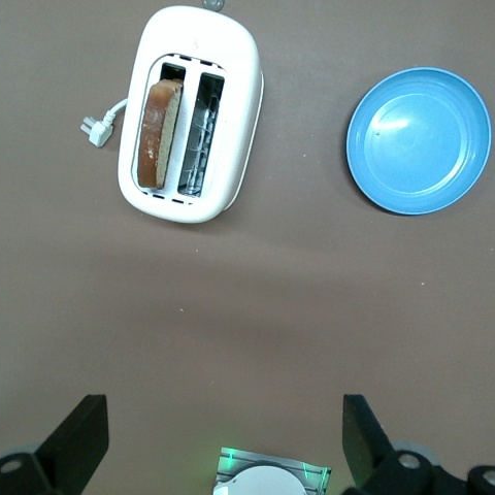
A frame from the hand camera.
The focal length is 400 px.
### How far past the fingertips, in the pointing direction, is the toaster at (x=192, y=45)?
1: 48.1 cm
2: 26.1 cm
2: 26.1 cm

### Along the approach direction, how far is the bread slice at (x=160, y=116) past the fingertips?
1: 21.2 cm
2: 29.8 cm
1: 21.2 cm

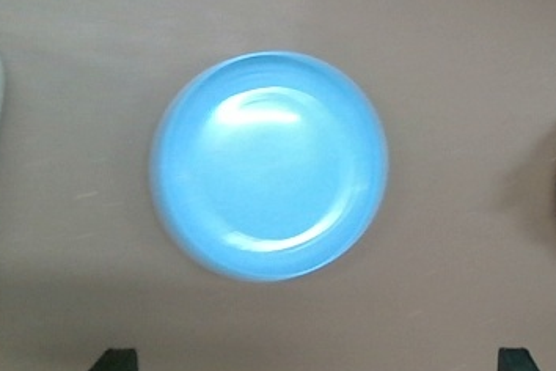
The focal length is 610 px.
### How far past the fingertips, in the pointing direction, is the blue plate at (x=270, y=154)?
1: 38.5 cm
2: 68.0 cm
1: 38.5 cm

